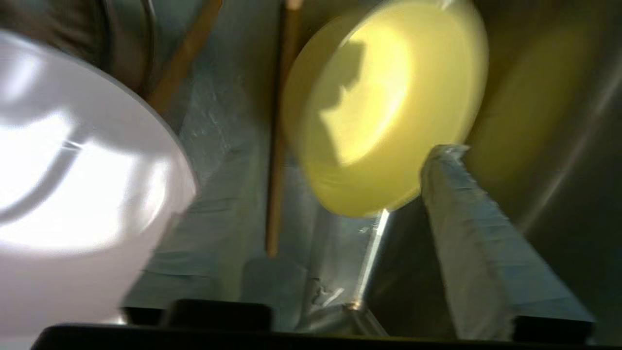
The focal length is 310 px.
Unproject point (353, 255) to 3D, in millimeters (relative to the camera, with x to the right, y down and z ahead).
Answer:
(38, 73, 288)

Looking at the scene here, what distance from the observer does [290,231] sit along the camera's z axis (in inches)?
9.49

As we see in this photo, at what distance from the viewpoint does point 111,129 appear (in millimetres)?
132

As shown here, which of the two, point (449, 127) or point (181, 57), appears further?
point (449, 127)

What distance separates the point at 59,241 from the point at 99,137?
0.064 m

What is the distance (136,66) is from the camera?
0.453ft

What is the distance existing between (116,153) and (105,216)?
0.039 m

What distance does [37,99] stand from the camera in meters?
0.115

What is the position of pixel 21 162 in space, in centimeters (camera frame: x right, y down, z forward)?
(-12.1, -0.6, 12.8)

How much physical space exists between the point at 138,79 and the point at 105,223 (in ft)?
0.251

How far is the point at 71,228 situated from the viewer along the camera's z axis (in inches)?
6.06

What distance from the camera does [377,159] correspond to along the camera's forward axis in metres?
0.214

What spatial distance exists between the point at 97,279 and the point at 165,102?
0.105 meters

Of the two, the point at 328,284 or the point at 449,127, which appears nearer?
the point at 449,127

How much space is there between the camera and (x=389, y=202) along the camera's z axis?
199 mm

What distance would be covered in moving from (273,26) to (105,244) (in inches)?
5.70

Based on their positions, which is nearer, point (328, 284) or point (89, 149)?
point (89, 149)

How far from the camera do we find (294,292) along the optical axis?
10.79 inches

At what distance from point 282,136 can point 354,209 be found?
62 millimetres

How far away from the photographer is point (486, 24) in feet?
0.631

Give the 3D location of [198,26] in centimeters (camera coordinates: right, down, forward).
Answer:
(-5.3, -6.9, 14.3)

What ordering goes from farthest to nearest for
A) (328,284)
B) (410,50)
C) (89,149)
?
(328,284)
(410,50)
(89,149)

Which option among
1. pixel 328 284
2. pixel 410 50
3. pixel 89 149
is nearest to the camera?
pixel 89 149
